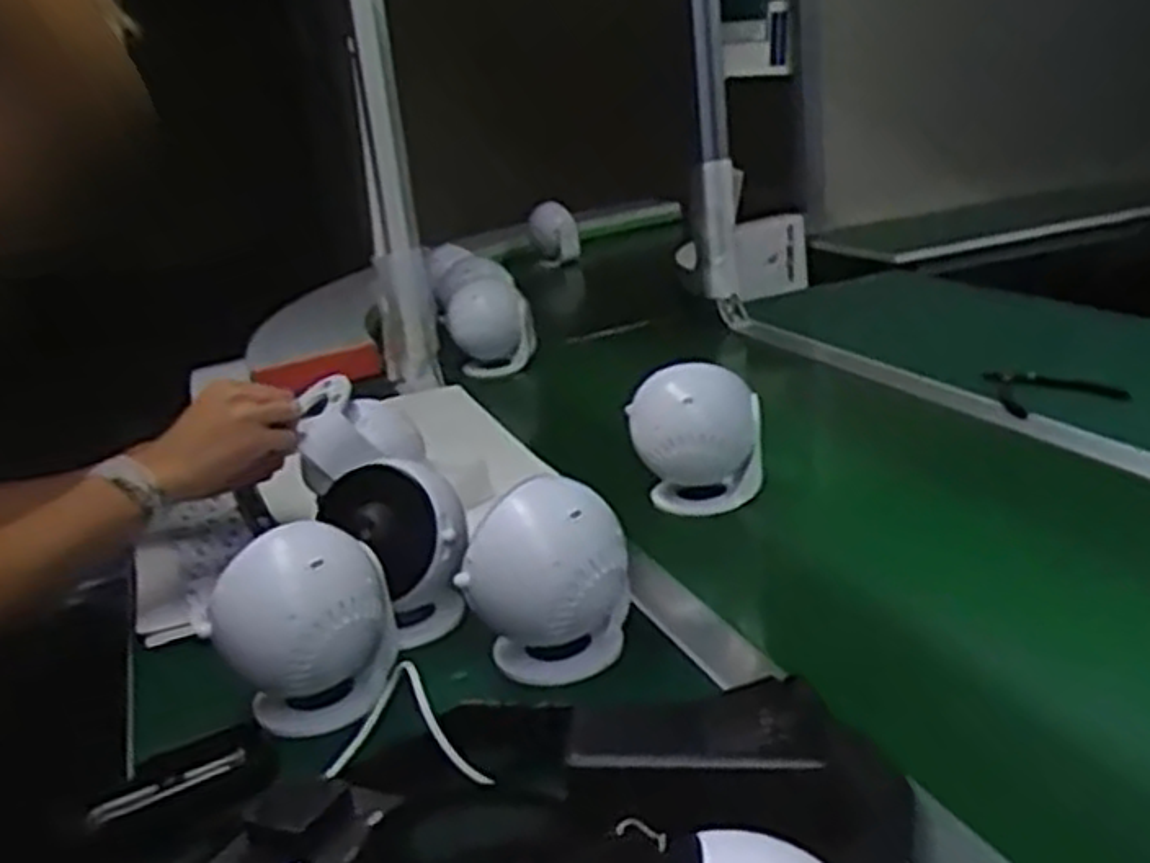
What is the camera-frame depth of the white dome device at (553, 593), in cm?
70.9
